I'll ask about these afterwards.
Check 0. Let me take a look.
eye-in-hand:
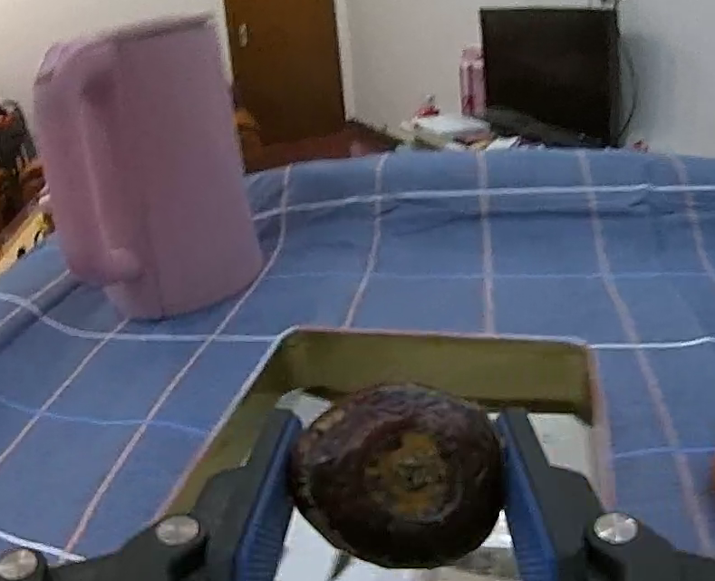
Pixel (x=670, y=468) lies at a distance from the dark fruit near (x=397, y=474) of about 184 mm.
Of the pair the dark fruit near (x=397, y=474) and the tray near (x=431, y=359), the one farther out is the tray.
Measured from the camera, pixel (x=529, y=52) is 1795 mm away.
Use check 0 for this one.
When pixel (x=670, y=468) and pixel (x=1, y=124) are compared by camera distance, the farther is pixel (x=1, y=124).
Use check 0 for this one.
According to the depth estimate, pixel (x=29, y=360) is 347 mm from the camera.
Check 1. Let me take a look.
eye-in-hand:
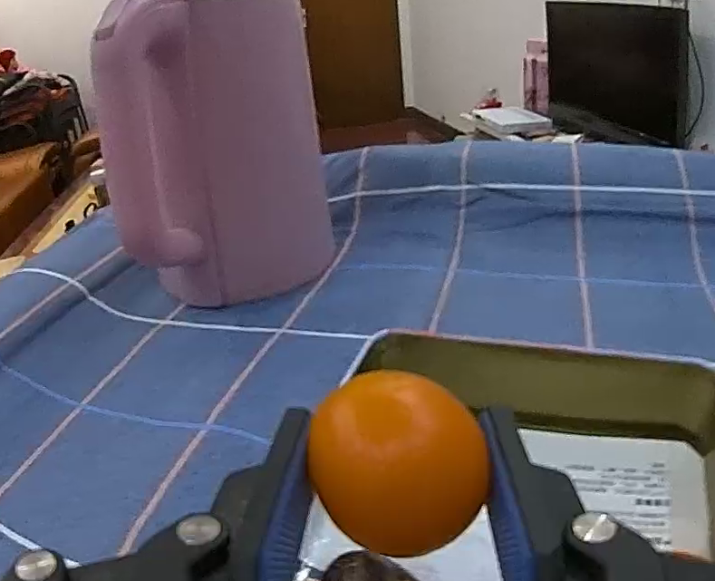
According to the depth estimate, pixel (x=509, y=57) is 2670 mm from the camera.
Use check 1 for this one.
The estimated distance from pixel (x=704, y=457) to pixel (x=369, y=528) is 174 mm.
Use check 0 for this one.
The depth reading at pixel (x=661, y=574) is 63 mm.
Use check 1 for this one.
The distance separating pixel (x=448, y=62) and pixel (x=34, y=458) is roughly 3728 mm.
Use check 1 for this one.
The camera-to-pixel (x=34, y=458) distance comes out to 241 mm.
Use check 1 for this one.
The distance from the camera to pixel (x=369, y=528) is 97 mm.
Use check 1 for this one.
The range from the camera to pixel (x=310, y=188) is 386 mm.
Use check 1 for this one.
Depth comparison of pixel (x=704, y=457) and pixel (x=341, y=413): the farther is pixel (x=704, y=457).
